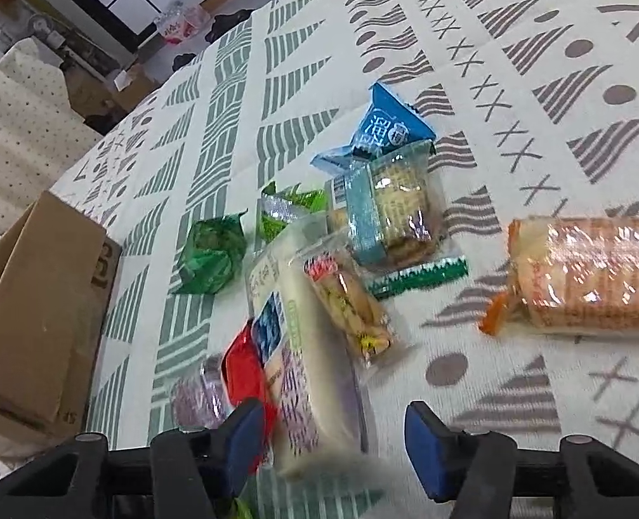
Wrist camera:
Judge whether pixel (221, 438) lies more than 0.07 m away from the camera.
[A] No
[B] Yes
B
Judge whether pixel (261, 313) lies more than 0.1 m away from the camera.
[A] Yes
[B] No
A
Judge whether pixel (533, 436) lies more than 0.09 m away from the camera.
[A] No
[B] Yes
B
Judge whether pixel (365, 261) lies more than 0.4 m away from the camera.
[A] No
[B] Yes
A
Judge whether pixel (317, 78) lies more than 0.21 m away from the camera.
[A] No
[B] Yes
B
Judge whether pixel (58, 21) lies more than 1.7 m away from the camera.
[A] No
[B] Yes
B
